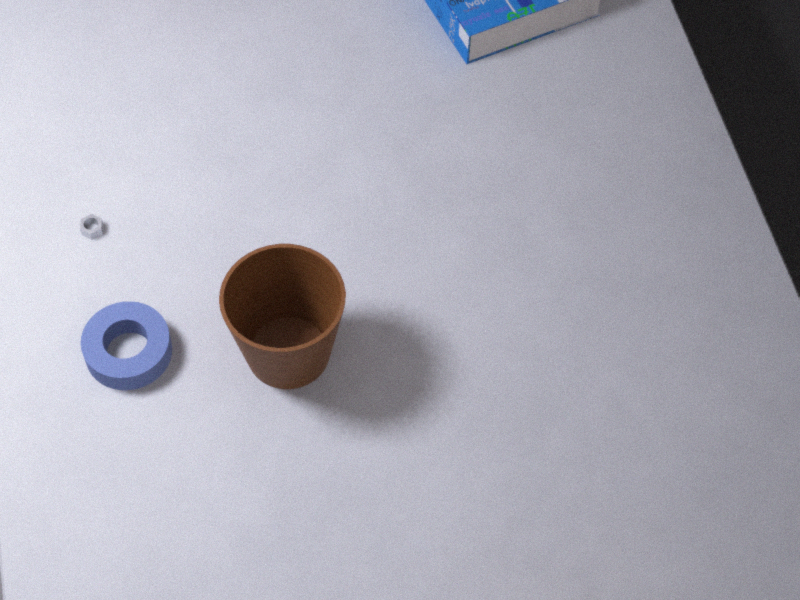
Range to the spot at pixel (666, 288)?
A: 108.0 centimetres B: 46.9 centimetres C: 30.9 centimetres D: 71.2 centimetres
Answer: A
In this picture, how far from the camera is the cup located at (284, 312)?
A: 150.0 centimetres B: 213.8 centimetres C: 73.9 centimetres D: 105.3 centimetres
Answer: D
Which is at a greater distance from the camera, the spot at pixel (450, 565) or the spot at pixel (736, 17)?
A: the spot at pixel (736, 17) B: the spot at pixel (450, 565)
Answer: A
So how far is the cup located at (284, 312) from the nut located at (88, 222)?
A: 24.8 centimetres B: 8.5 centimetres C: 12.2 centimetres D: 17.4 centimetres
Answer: D
